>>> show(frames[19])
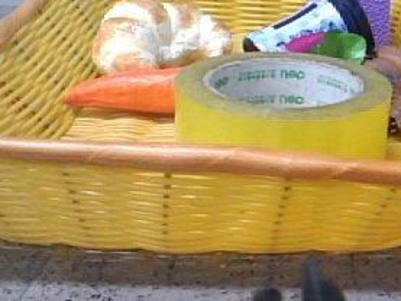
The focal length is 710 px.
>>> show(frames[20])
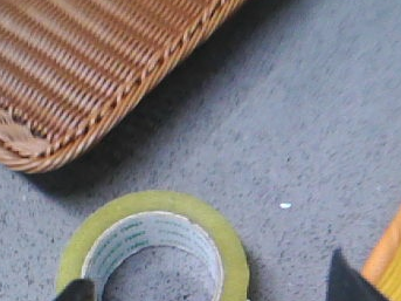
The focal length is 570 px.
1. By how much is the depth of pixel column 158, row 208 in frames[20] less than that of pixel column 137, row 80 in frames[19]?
9.2 cm
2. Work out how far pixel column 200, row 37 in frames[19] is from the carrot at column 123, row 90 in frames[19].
9.7 cm
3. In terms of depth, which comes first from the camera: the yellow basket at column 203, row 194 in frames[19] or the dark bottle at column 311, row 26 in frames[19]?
the yellow basket
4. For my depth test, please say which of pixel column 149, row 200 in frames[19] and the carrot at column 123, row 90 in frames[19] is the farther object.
the carrot at column 123, row 90 in frames[19]
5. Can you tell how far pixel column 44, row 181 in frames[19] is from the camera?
28.8 cm
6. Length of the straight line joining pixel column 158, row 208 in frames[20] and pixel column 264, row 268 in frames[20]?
8.4 cm
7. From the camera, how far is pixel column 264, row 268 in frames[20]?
37.7 cm
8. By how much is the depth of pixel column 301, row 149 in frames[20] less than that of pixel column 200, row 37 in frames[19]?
9.1 cm
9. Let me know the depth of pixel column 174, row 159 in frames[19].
26.4 cm
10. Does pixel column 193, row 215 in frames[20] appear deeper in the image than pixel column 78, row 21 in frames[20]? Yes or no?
no
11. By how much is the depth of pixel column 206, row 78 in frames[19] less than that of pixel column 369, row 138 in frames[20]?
6.2 cm
